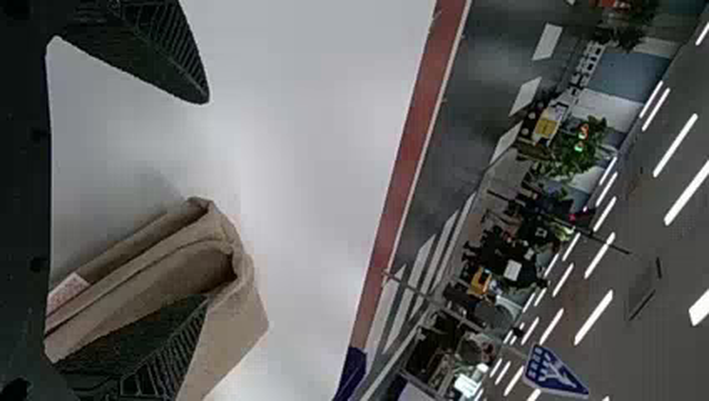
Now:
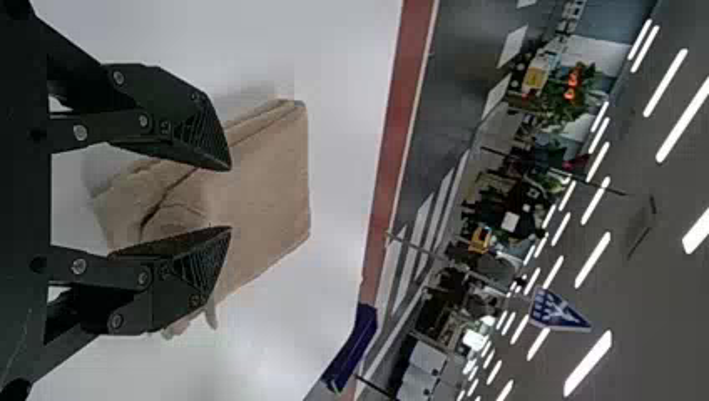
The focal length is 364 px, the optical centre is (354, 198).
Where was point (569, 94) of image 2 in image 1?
[578, 147]
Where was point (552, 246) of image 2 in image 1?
[553, 297]
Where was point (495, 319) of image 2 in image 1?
[489, 367]
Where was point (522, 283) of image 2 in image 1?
[519, 333]
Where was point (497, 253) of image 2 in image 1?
[496, 297]
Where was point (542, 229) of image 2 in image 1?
[543, 279]
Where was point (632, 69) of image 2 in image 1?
[643, 127]
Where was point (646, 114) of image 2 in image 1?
[654, 174]
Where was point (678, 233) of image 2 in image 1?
[684, 301]
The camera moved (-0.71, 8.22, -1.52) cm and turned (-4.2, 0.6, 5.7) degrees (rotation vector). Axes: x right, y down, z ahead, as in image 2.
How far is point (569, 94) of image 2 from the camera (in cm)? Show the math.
Match in image 1: (578, 147)
Lens distortion: small
Corrected for the turn = (578, 147) rotated by (4.2, -0.6, -5.7) degrees = (569, 98)
Disparity in y = 98 − 94 = 4 px, too small to triangulate
Depth ≈ 803.3 cm
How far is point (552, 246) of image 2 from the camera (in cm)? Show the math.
Match in image 1: (553, 297)
Lens distortion: small
Corrected for the turn = (553, 297) rotated by (4.2, -0.6, -5.7) degrees = (552, 249)
Disparity in y = 249 − 246 = 3 px, too small to triangulate
Depth ≈ 795.1 cm
